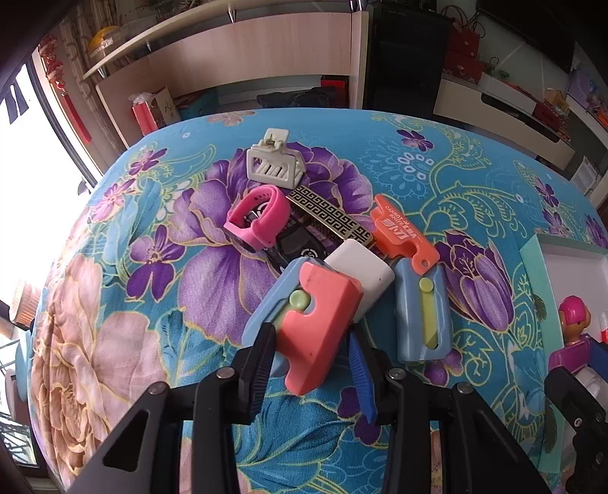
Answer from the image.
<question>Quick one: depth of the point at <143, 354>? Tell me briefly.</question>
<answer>Roughly 13.6 cm.</answer>
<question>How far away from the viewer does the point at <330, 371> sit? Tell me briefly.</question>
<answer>Close to 13.3 cm.</answer>
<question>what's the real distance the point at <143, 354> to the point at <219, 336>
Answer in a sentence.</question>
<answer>It comes to 7.0 cm.</answer>
